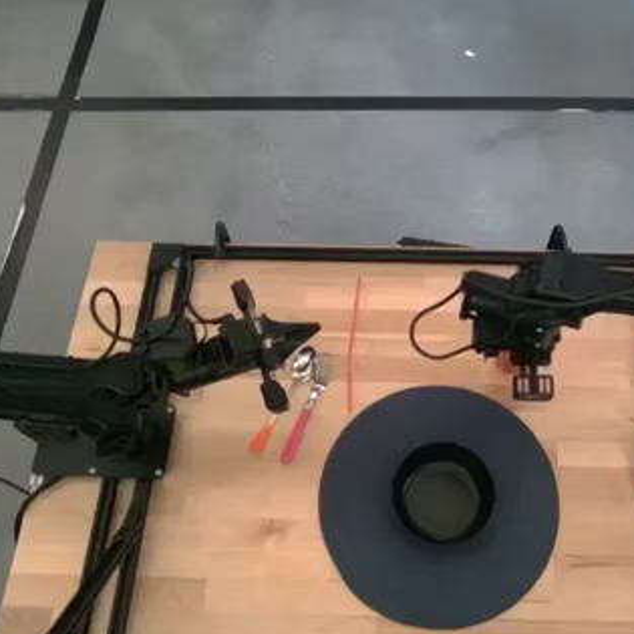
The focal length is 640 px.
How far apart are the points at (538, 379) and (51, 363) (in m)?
0.624
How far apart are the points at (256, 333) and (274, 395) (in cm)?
9.5
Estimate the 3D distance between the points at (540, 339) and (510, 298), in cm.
8.8
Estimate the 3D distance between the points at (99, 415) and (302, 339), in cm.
30.8
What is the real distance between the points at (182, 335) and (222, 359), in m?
0.082
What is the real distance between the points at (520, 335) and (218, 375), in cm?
40.6
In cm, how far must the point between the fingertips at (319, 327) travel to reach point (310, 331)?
1.5
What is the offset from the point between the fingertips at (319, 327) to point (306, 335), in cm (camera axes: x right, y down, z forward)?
-1.5, 1.2, -1.2
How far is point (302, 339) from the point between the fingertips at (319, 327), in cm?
3.0
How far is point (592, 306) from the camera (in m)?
0.735
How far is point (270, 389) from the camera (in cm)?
84.3
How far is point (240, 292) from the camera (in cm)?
86.1
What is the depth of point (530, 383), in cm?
88.1
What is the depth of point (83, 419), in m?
0.885
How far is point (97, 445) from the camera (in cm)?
95.2
